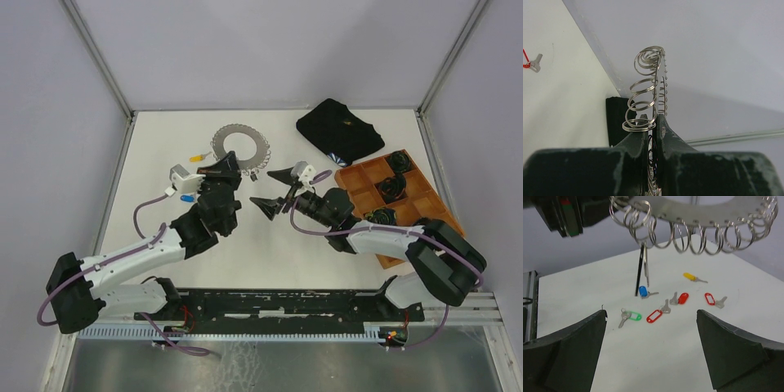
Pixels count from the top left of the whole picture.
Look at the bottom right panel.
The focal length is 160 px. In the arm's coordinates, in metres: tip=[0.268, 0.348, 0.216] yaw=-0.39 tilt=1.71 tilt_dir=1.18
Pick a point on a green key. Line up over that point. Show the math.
Green key: at (632, 316)
Where the gripper would land: (655, 387)
Error right in the picture: about -0.059 m
Error up in the picture: about 0.169 m
Picture right, in the arm's axes = (cos(yaw), sin(yaw)) = (cos(-0.39), sin(-0.39)) = (0.925, -0.380)
Picture up, in the arm's axes = (-sin(yaw), cos(yaw)) = (0.380, 0.925)
Move = error right * picture right + error up * picture up = -0.059 * (0.925, -0.380) + 0.169 * (0.380, 0.925) = (0.010, 0.179) m
Target = tip + move = (0.268, 0.348) + (0.010, 0.179) = (0.278, 0.527) m
Length of the move = sqrt(0.010^2 + 0.179^2) = 0.179 m
Lined up to begin with (within 0.02 m)? 0.179 >= 0.02, so no
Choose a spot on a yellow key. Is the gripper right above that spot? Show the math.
Yellow key: at (688, 276)
Where the gripper would land: (655, 387)
Error right in the picture: about 0.113 m
Error up in the picture: about 0.331 m
Picture right, in the arm's axes = (cos(yaw), sin(yaw)) = (cos(-0.39), sin(-0.39)) = (0.925, -0.380)
Picture up, in the arm's axes = (-sin(yaw), cos(yaw)) = (0.380, 0.925)
Move = error right * picture right + error up * picture up = 0.113 * (0.925, -0.380) + 0.331 * (0.380, 0.925) = (0.230, 0.263) m
Target = tip + move = (0.268, 0.348) + (0.230, 0.263) = (0.498, 0.611) m
Length of the move = sqrt(0.230^2 + 0.263^2) = 0.349 m
Lined up (within 0.02 m)? 0.349 >= 0.02, so no
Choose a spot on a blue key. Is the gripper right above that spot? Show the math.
Blue key: at (642, 292)
Where the gripper would land: (655, 387)
Error right in the picture: about -0.036 m
Error up in the picture: about 0.256 m
Picture right, in the arm's axes = (cos(yaw), sin(yaw)) = (cos(-0.39), sin(-0.39)) = (0.925, -0.380)
Picture up, in the arm's axes = (-sin(yaw), cos(yaw)) = (0.380, 0.925)
Move = error right * picture right + error up * picture up = -0.036 * (0.925, -0.380) + 0.256 * (0.380, 0.925) = (0.064, 0.250) m
Target = tip + move = (0.268, 0.348) + (0.064, 0.250) = (0.332, 0.598) m
Length of the move = sqrt(0.064^2 + 0.250^2) = 0.258 m
Lined up (within 0.02 m)? 0.258 >= 0.02, so no
